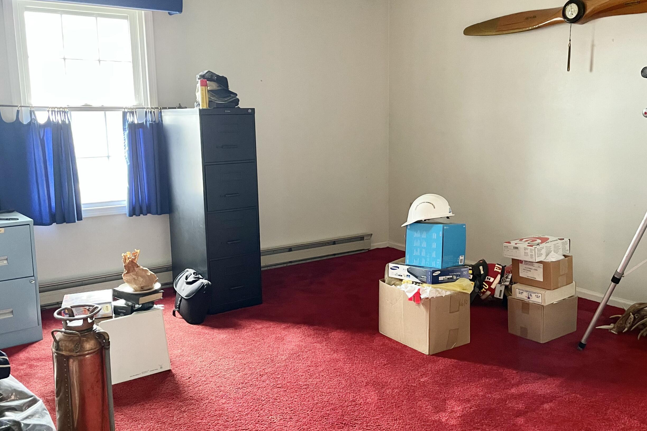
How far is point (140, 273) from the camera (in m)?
3.015
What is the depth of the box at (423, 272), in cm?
340.7
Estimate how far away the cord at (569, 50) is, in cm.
385.9
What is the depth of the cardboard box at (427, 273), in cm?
340.7
